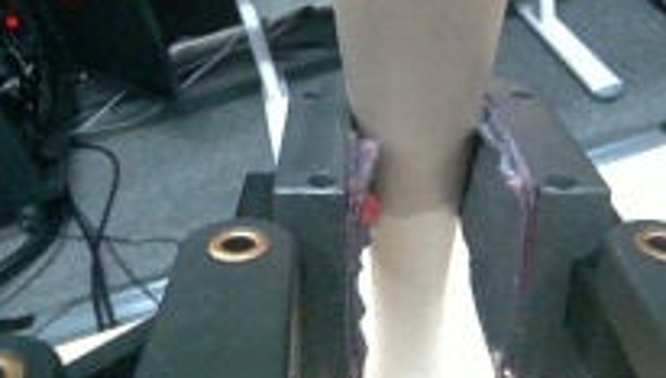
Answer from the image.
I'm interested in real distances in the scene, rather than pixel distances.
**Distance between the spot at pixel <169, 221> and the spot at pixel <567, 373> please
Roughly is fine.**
I get 1.5 m.

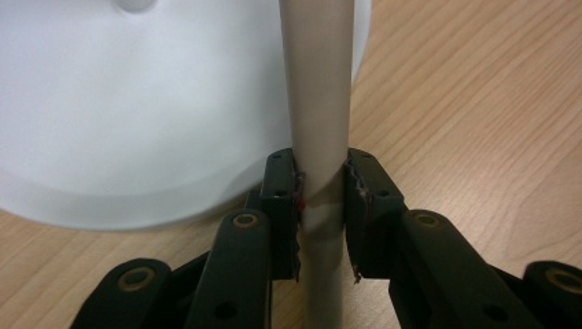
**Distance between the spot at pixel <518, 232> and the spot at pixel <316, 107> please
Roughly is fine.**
I get 0.1 m.

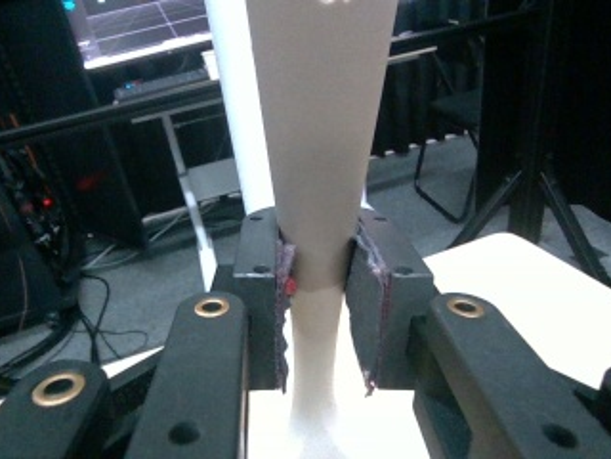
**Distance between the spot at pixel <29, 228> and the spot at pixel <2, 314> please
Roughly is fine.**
I get 0.3 m.

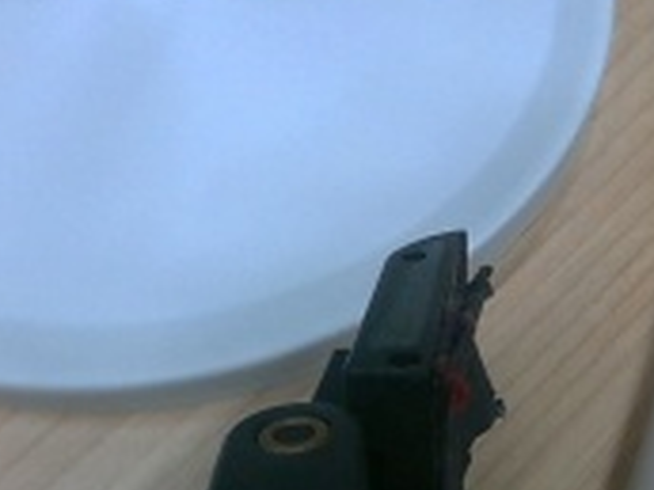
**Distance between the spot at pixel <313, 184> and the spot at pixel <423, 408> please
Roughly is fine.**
I get 0.1 m.

